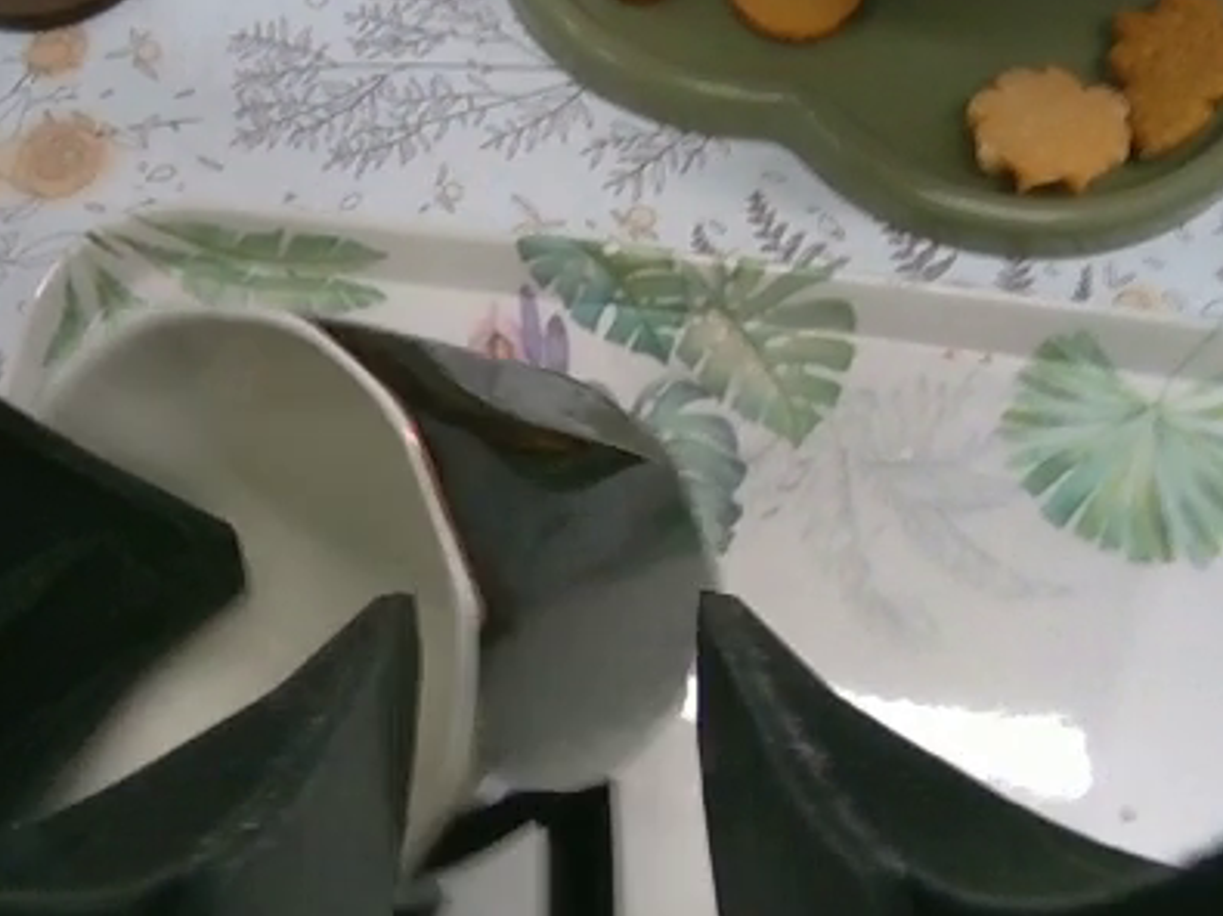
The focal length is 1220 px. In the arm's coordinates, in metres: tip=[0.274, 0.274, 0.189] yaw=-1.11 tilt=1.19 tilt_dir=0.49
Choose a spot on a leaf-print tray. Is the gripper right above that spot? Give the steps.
Leaf-print tray: pixel (1190, 580)
Spot straight below the gripper: (556, 627)
Gap right in the picture ~ 0.147 m
Gap up in the picture ~ 0.041 m
Picture right, in the arm's axes = (cos(yaw), sin(yaw)) = (cos(-1.11), sin(-1.11)) = (0.445, -0.896)
Picture up, in the arm's axes = (-sin(yaw), cos(yaw)) = (0.896, 0.445)
Move = gap right * picture right + gap up * picture up = 0.147 * (0.445, -0.896) + 0.041 * (0.896, 0.445) = (0.102, -0.113) m
Goal = tip + move = (0.274, 0.274) + (0.102, -0.113) = (0.376, 0.161) m
Length of the move = sqrt(0.102**2 + (-0.113)**2) = 0.152 m
Lined up (within 0.02 m)? 0.152 >= 0.02, so no
